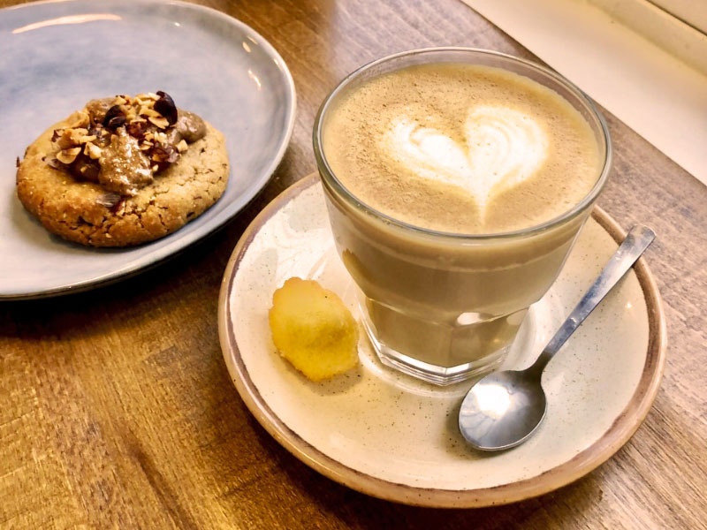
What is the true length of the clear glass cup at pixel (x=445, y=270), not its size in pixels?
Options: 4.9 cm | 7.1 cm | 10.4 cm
10.4 cm
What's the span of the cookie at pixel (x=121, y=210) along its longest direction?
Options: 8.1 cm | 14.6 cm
8.1 cm
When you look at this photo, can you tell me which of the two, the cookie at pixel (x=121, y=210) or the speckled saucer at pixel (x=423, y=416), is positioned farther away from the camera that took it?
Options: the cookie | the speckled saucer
the cookie
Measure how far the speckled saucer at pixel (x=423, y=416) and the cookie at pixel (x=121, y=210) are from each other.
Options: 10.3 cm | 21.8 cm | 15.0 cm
15.0 cm
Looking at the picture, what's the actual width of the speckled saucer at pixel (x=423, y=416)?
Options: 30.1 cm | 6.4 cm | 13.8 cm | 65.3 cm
13.8 cm
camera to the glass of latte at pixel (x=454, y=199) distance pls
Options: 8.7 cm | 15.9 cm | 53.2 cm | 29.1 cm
29.1 cm
